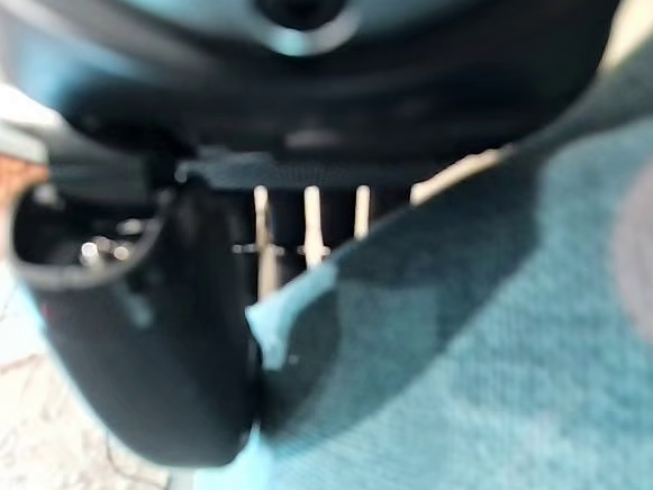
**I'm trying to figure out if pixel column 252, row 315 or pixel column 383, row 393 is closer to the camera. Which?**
pixel column 383, row 393

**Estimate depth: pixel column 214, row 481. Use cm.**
10.0 cm

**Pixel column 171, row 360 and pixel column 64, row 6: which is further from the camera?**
pixel column 171, row 360

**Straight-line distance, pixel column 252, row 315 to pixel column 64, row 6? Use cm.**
7.9 cm

